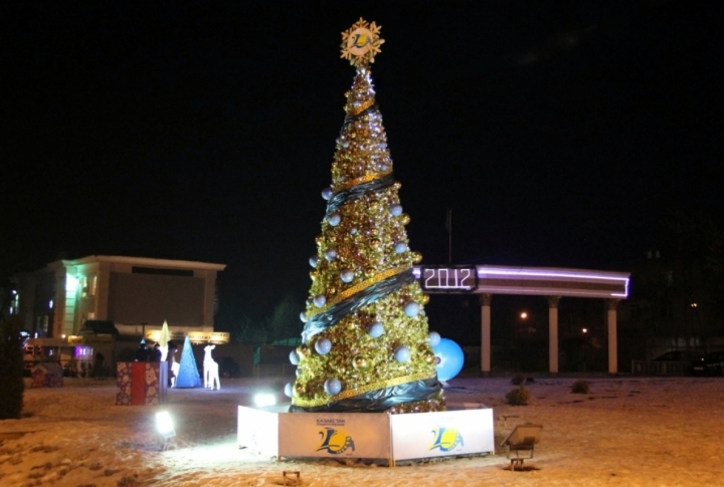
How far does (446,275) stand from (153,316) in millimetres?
27351

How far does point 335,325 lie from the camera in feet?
40.4

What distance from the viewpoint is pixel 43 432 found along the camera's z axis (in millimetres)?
14570

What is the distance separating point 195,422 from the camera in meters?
17.4

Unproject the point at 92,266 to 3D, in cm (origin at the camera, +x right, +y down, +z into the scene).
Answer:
(-1932, 165, 5388)

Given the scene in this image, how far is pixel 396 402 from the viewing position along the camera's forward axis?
39.7ft

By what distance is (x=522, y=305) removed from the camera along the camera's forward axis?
167 feet

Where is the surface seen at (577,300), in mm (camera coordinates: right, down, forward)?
(14276, 3794, 49844)

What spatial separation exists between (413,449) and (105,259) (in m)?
45.5

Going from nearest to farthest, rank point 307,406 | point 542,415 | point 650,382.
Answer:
point 307,406 → point 542,415 → point 650,382

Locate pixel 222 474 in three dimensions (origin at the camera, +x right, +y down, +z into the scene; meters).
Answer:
(-1.97, 3.27, 10.64)

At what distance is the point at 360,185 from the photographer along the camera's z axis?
12898 mm

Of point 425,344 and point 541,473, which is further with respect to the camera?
point 425,344

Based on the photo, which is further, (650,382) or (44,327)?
(44,327)

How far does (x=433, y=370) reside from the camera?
41.3 ft

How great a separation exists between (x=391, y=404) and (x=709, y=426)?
25.6 feet

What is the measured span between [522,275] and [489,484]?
90.4 feet

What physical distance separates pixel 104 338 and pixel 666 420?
32.1 metres

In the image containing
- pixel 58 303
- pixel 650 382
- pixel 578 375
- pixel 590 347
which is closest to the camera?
pixel 650 382

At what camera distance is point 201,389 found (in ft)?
95.4

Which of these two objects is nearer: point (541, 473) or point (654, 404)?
point (541, 473)

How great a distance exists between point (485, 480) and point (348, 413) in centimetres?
249

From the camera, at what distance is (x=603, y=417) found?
17.7 metres
